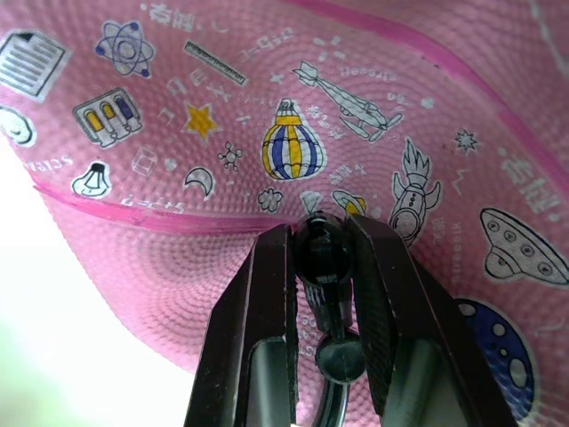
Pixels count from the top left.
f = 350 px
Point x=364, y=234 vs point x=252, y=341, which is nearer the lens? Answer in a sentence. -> Of point x=364, y=234 and point x=252, y=341, the shallower in depth is point x=252, y=341.
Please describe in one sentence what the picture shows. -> The picture shows a dark gripper in front of pink mesh-like material printed with science and space drawings, including a hot-air balloon, a star and a rocket.
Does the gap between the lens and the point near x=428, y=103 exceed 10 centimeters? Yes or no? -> No.
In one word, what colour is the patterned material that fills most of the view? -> Pink
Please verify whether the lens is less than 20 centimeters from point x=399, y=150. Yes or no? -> Yes.
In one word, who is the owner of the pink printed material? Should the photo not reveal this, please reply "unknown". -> Unknown
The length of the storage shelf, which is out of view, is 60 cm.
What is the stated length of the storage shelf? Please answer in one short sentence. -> The stated length of the storage shelf is 60 cm.
